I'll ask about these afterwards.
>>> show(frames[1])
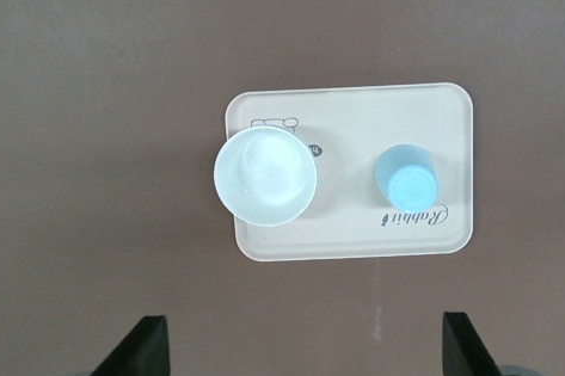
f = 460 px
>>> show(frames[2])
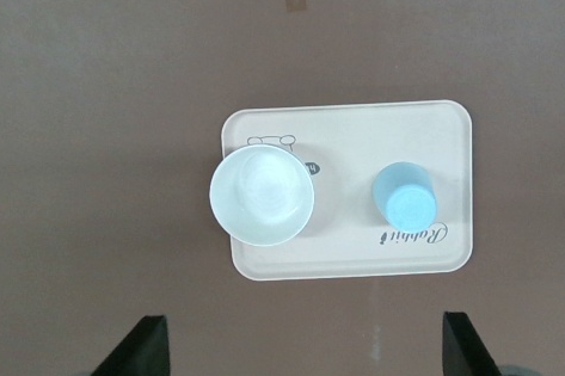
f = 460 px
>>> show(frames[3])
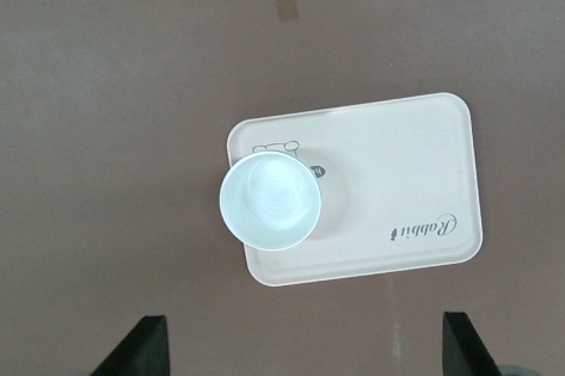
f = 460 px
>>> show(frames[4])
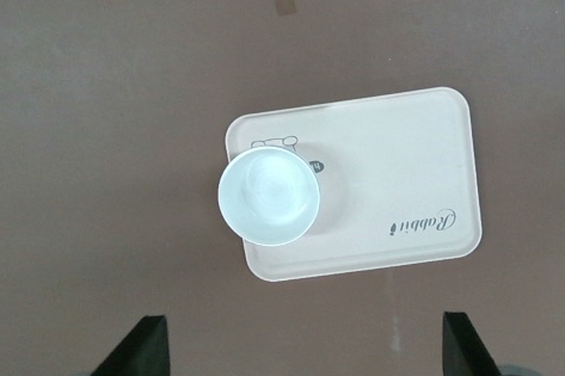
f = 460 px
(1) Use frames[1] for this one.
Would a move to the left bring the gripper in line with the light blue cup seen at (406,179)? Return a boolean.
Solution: false
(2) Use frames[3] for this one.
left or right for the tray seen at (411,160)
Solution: right
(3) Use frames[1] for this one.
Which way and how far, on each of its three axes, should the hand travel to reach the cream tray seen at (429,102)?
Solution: 12.4 centimetres to the right / 8.2 centimetres up / 41.8 centimetres forward
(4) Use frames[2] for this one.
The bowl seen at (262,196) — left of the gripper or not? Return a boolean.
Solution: true
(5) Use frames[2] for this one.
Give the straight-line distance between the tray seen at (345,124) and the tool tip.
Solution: 41.6 centimetres
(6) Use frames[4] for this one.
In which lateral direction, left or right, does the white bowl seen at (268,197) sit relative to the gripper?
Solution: left
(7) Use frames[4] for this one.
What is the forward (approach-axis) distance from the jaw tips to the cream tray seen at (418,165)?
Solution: 42.2 centimetres
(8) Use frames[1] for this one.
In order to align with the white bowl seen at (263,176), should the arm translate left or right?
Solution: left
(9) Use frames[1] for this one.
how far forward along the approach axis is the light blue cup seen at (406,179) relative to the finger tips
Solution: 34.0 centimetres
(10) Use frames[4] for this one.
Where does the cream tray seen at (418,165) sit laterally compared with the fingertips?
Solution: 11.2 centimetres to the right
